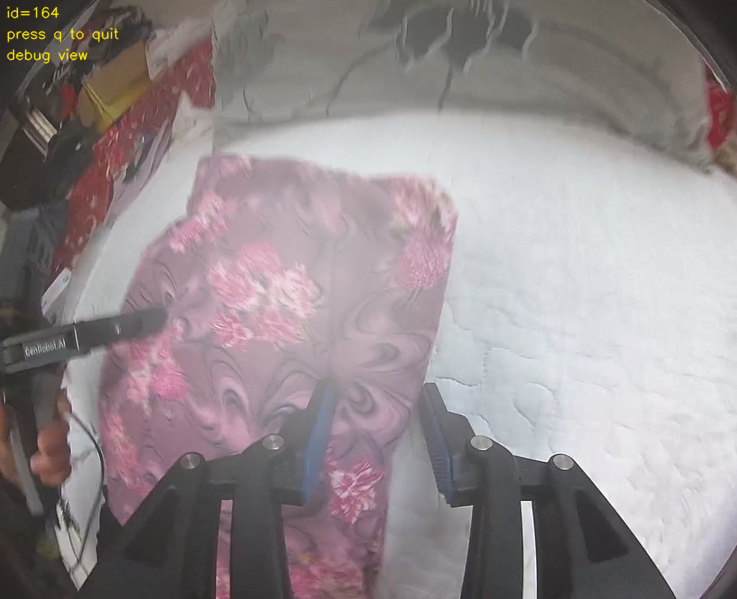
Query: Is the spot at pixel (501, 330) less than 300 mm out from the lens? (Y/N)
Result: Y
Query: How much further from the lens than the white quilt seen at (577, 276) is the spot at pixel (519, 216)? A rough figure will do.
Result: 27 mm
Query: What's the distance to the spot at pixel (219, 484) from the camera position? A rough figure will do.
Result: 59 mm
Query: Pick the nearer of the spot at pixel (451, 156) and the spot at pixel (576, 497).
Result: the spot at pixel (576, 497)
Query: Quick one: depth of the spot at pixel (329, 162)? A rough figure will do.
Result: 235 mm
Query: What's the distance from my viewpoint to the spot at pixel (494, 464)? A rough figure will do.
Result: 63 mm
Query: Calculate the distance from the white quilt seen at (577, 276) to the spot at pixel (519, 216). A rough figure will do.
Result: 54 mm
